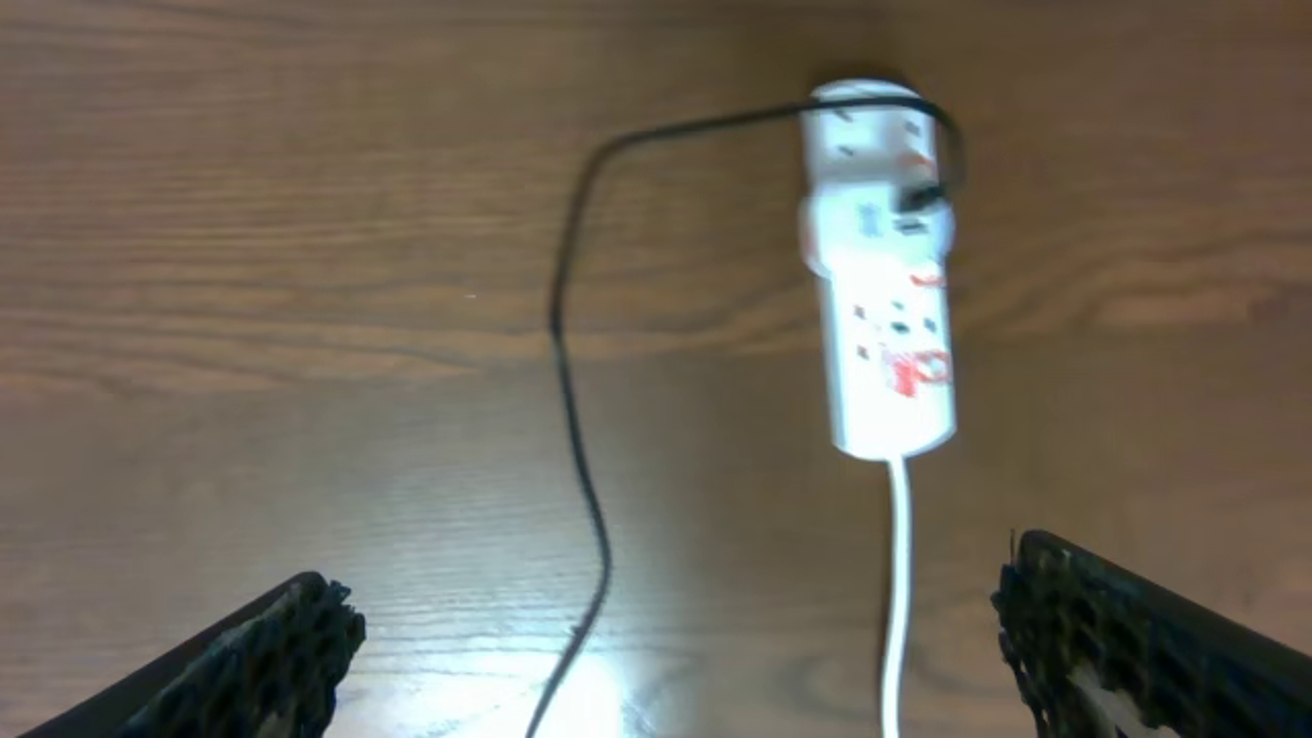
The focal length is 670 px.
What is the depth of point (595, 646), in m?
0.387
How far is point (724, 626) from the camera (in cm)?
39.2
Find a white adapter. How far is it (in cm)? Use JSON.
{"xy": [876, 247], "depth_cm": 33.3}
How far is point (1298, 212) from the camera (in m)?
0.409
